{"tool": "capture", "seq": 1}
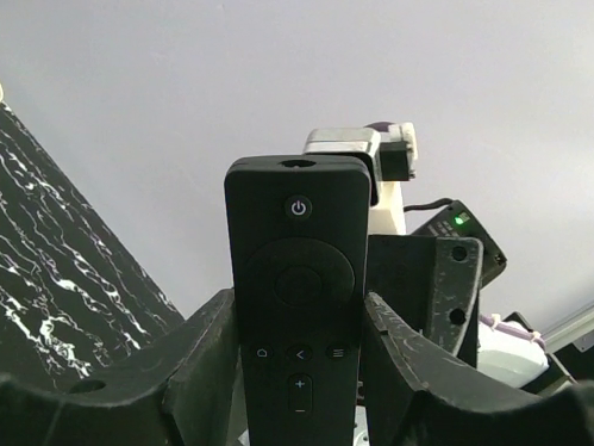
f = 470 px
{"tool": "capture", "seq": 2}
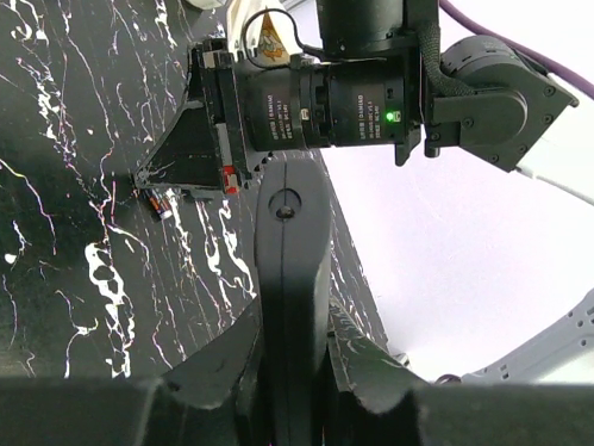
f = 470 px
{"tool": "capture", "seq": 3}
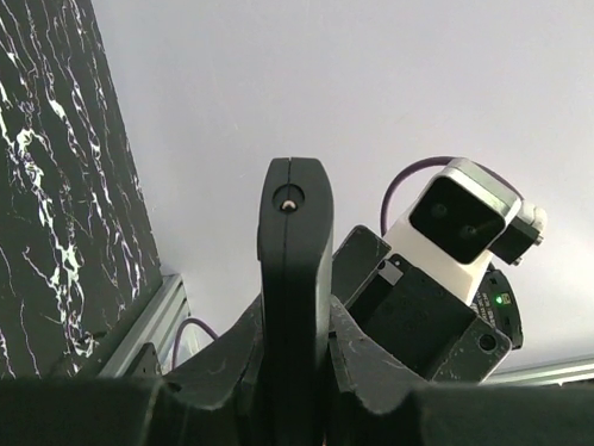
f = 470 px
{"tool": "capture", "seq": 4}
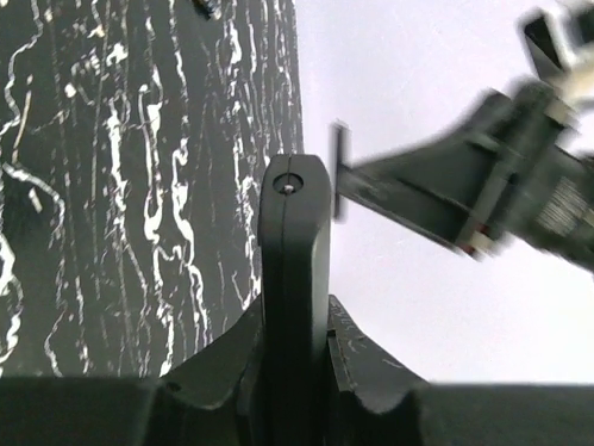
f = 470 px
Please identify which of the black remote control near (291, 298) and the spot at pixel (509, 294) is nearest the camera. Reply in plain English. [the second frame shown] That's the black remote control near (291, 298).
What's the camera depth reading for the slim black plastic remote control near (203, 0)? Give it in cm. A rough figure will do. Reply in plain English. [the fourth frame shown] The camera is 40 centimetres from the slim black plastic remote control near (203, 0).
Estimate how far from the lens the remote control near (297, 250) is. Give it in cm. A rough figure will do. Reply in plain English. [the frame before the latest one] Approximately 8 centimetres.
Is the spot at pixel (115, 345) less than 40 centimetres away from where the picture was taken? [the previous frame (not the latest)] no
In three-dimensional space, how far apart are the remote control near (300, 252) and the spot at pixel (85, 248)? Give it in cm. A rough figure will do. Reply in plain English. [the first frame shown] 57 centimetres
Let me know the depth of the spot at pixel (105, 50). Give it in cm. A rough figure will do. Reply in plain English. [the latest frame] Approximately 28 centimetres.
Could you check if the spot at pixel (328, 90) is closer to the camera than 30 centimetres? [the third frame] no
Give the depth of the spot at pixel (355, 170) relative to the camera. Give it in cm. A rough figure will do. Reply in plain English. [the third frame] Roughly 75 centimetres.
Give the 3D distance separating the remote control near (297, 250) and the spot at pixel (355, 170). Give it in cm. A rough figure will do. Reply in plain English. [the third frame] Best guess: 68 centimetres.
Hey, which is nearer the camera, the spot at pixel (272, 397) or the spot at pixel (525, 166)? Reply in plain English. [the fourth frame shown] It looks like the spot at pixel (272, 397) is nearer.
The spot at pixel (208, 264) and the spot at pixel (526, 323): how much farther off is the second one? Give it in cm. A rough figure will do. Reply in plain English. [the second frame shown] Approximately 36 centimetres.
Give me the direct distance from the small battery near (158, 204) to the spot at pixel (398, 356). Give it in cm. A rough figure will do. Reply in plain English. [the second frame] I'd say 62 centimetres.
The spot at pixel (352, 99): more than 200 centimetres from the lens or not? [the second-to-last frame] no
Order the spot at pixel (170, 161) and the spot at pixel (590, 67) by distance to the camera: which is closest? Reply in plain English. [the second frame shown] The nearer one is the spot at pixel (170, 161).
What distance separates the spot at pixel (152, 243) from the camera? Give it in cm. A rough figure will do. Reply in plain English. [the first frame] Close to 79 centimetres.
